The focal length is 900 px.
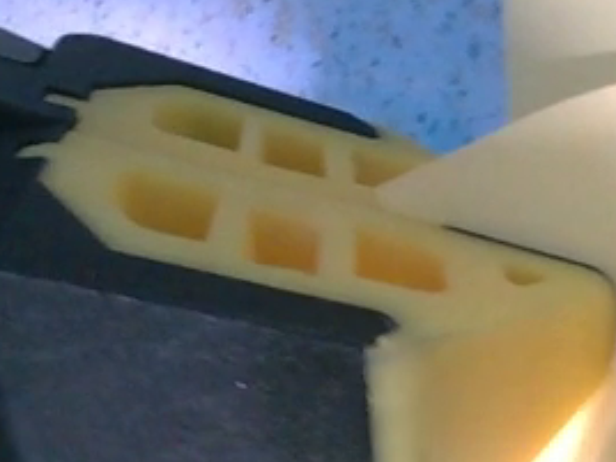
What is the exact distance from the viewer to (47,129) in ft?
0.319

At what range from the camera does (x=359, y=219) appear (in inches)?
3.78

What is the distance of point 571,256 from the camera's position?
0.100m

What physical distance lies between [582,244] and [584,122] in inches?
0.55

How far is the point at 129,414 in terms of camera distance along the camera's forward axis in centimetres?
8.0

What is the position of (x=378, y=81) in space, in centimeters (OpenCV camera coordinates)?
(1.2, -2.5, 15.3)

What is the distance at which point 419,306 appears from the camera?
8.3 cm

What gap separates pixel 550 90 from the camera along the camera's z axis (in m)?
0.113

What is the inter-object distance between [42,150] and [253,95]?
0.031 m

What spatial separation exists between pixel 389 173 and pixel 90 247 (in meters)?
0.042

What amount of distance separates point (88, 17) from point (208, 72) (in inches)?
7.61

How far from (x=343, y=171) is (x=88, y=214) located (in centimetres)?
3.2

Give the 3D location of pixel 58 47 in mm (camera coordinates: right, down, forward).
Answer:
(-28, -21, 113)

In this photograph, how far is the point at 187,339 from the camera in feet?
0.250

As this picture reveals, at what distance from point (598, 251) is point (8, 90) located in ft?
0.214

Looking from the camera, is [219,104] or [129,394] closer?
[129,394]

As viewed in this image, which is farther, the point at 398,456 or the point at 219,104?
the point at 219,104

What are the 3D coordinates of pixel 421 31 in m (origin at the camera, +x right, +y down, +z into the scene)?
(0.018, -0.031, 0.141)

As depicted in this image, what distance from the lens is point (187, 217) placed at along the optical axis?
0.304 ft

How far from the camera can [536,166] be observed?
9.9 centimetres
